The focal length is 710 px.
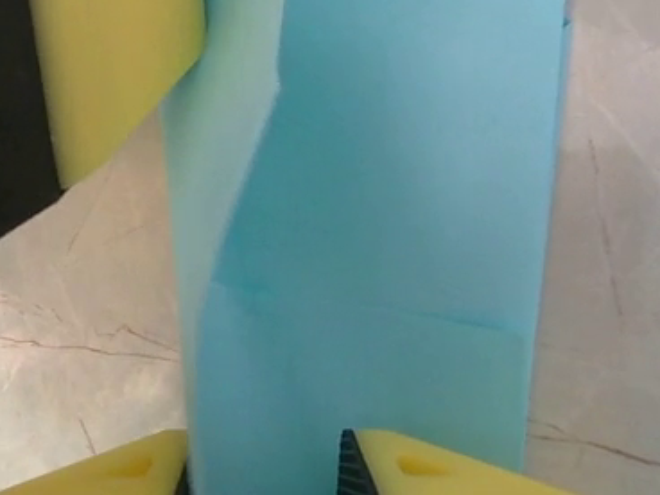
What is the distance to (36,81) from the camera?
5.8 cm

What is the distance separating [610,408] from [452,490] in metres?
0.028

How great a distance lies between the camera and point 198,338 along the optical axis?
0.344 ft

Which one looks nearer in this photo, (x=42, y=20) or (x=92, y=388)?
(x=42, y=20)

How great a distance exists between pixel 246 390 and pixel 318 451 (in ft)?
0.043

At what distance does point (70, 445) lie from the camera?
4.37 inches

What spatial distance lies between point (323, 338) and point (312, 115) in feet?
0.103

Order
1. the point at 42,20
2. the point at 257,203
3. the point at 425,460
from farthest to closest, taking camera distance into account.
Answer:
the point at 257,203, the point at 425,460, the point at 42,20

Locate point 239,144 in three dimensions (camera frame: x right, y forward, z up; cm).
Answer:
(-1.3, 10.2, 1.5)

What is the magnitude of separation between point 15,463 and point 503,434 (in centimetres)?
7.7

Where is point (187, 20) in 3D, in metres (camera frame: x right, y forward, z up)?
(-0.018, 0.086, 0.029)

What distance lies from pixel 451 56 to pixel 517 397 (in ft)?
0.148

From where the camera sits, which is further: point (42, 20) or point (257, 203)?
point (257, 203)

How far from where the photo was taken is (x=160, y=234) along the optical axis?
106 millimetres

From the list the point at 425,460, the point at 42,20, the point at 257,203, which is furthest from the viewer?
the point at 257,203

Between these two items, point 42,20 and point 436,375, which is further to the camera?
point 436,375

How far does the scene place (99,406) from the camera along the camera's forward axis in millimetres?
110

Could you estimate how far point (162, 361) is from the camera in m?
0.107

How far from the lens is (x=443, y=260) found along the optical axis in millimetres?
96

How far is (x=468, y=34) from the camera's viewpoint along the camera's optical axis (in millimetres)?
93

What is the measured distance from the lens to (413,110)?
0.096m

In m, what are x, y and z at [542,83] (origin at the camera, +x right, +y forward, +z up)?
(0.027, 0.092, 0.021)

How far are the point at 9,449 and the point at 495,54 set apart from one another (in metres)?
0.097
